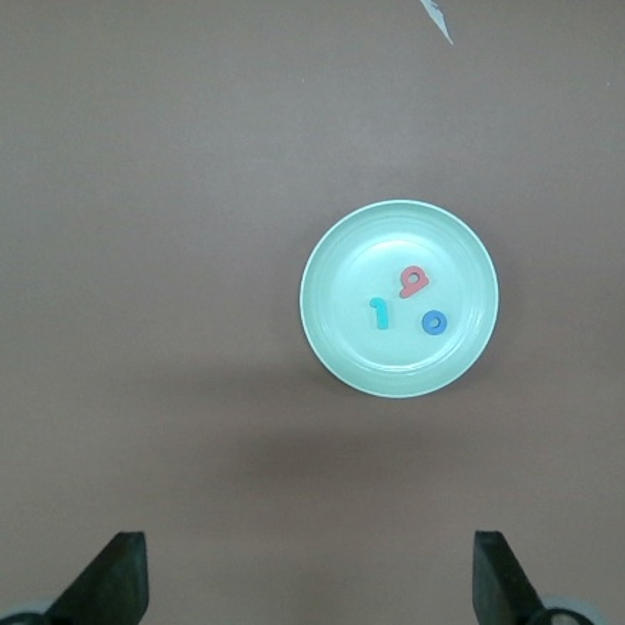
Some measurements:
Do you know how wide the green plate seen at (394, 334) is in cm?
around 19.7 cm
